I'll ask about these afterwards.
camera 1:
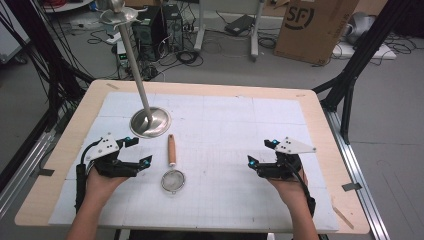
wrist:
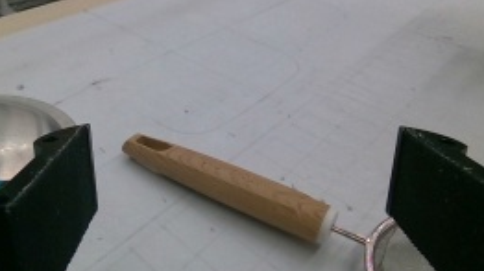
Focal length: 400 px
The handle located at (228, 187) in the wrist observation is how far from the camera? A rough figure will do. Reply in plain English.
201 mm from the camera.
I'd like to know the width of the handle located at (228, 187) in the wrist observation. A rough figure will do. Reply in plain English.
21 mm, roughly.
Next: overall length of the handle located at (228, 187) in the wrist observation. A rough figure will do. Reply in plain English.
I make the handle located at (228, 187) in the wrist observation about 121 mm.
